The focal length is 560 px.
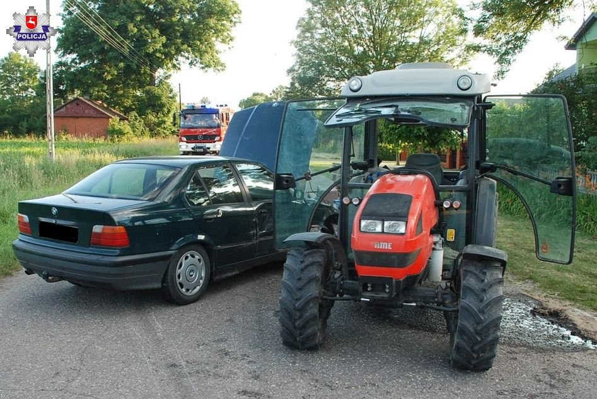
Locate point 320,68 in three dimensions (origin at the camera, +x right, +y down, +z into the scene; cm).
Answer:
(143, -851, 3638)

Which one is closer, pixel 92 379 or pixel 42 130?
pixel 92 379

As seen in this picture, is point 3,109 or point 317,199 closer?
point 317,199

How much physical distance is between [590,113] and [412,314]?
8.18m

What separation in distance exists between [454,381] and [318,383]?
1.00m

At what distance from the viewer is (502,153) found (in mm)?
5996

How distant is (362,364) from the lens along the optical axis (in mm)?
4438

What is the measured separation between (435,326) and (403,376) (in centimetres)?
123

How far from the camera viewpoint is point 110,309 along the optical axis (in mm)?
5762

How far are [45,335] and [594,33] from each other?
91.5 ft

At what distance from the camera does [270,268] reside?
7.61 metres

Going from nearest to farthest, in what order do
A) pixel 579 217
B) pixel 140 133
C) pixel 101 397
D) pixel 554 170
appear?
pixel 101 397 < pixel 554 170 < pixel 579 217 < pixel 140 133

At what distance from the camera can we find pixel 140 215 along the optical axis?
555 cm

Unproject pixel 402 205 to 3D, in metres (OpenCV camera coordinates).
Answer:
(0.80, 0.05, 4.32)

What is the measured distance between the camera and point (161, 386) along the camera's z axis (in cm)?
400

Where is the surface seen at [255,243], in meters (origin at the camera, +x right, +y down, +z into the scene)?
(-0.52, 0.54, 6.82)

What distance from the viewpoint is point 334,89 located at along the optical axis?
35.6 meters

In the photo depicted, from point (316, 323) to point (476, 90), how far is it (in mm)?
2391

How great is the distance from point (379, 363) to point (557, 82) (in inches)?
414

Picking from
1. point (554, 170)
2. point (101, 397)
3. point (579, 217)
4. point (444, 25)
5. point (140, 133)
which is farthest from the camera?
point (140, 133)

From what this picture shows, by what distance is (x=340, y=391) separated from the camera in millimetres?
3945

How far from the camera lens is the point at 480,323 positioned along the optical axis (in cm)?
411

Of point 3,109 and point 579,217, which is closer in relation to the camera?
point 579,217
